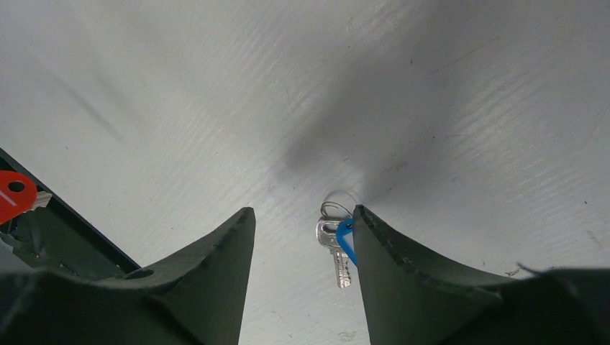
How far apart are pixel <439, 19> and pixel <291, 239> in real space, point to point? 134 mm
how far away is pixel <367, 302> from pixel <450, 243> 62 mm
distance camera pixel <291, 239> 186 mm
